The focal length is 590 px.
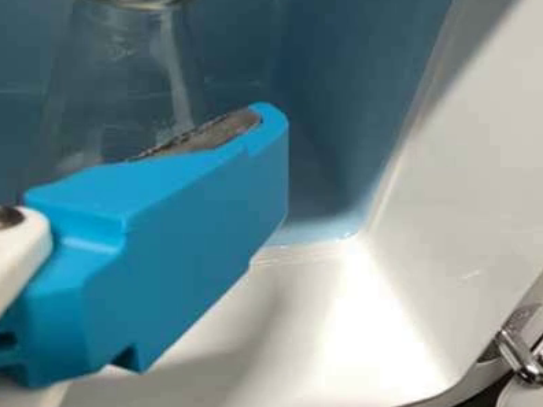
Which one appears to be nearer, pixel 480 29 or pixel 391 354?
pixel 480 29

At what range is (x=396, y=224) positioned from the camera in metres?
0.245

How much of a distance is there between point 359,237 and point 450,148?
0.229 ft

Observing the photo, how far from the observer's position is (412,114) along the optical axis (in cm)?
22.5

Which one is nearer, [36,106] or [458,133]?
[458,133]

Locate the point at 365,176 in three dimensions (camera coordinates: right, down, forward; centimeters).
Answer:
(4.1, -1.2, 26.0)

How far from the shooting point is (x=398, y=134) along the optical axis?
0.235m

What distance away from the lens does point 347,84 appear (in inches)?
10.44

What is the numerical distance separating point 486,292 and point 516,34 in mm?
84

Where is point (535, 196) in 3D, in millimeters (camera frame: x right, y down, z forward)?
(79, -2, 178)

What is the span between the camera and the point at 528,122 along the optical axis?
6.98 inches

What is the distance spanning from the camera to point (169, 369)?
20.9 cm

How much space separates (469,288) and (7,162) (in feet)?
0.649

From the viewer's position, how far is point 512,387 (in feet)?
0.698

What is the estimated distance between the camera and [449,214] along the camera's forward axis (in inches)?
8.47

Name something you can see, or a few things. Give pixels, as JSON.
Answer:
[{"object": "clear glass flask", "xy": [128, 45]}]

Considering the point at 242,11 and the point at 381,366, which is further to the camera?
the point at 242,11

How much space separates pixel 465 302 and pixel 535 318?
0.077ft
